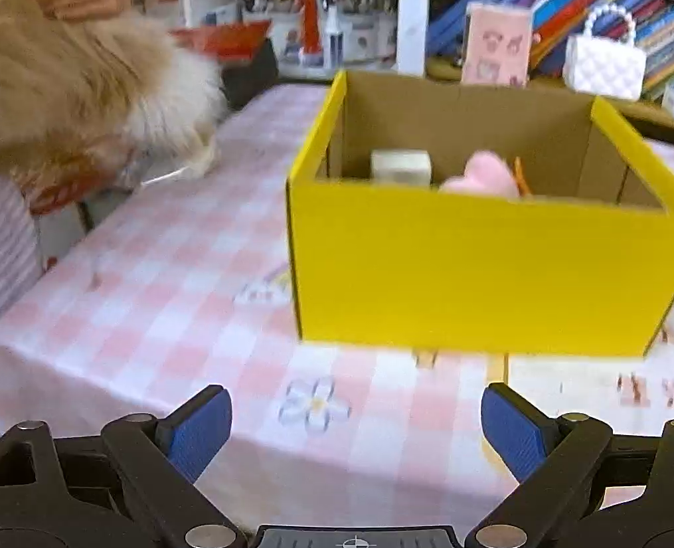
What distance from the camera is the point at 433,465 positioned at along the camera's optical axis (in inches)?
9.89

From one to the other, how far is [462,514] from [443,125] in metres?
0.332

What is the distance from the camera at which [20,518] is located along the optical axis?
5.7cm

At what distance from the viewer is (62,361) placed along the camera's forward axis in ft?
1.009

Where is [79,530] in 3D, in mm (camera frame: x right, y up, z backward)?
(-37, -37, -57)

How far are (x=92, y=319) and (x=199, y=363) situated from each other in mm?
102

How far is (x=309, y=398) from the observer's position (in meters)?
0.289

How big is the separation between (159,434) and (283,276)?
281 mm

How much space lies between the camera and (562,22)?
0.645 m

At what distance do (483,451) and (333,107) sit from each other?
0.259 metres

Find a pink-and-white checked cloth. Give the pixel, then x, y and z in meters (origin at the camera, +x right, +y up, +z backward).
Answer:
[157,279], at (-0.143, -0.005, -0.377)

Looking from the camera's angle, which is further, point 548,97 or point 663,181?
point 548,97

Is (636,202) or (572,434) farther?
(636,202)

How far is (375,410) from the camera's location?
0.281 m

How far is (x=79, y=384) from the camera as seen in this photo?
30.1cm

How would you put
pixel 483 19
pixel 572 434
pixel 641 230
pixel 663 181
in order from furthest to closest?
pixel 483 19 → pixel 663 181 → pixel 641 230 → pixel 572 434

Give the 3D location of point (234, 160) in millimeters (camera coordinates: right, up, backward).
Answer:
(-116, 127, -541)

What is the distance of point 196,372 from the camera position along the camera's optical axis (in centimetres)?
30.4

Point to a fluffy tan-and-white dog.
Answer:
(84, 80)
